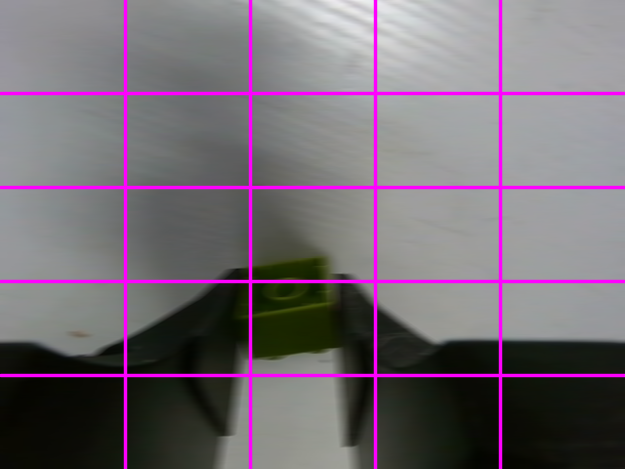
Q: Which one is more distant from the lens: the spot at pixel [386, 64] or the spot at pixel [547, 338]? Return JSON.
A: {"estimate": "spot at pixel [547, 338]"}
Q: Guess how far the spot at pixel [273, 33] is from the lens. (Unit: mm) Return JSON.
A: {"estimate_mm": 116}
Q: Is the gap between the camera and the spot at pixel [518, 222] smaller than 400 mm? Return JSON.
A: {"estimate": true}
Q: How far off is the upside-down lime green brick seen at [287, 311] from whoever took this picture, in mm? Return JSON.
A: {"estimate_mm": 126}
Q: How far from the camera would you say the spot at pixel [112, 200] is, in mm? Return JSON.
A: {"estimate_mm": 136}
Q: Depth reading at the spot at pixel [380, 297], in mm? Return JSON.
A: {"estimate_mm": 172}
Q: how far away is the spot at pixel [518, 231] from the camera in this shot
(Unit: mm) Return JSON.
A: {"estimate_mm": 163}
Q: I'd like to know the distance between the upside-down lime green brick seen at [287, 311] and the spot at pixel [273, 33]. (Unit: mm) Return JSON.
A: {"estimate_mm": 87}
